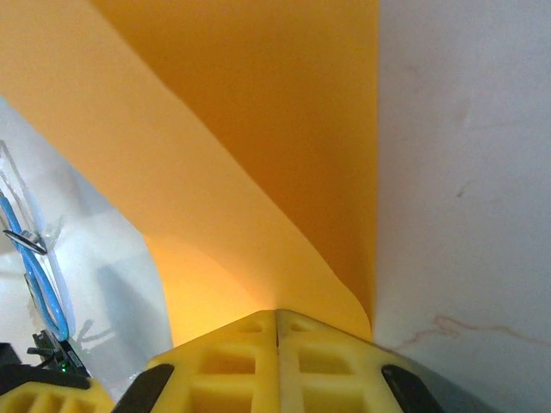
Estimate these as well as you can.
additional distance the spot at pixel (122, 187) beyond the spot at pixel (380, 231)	2.6 in
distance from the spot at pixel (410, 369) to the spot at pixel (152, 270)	4.7 in
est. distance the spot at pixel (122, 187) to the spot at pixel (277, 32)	3.6 in
